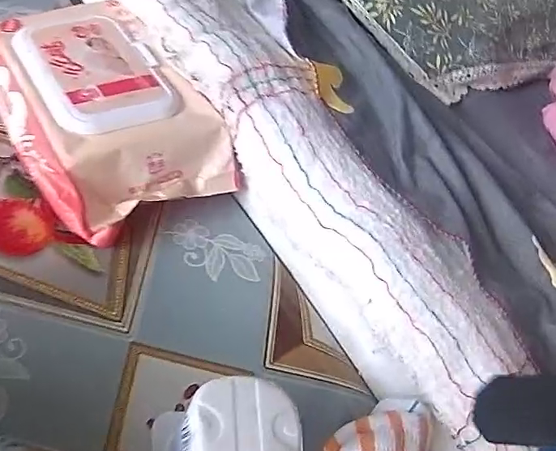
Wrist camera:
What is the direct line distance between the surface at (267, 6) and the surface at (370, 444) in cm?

About 32.2 centimeters.

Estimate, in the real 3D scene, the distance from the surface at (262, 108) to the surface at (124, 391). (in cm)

About 18.2 centimeters.

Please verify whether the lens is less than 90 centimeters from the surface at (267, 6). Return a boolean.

True

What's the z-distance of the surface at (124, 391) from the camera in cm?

About 27.4 centimeters.

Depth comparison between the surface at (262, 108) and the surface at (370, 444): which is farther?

The surface at (262, 108).

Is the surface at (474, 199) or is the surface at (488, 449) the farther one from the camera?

The surface at (474, 199).

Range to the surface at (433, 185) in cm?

About 38.2 centimeters.

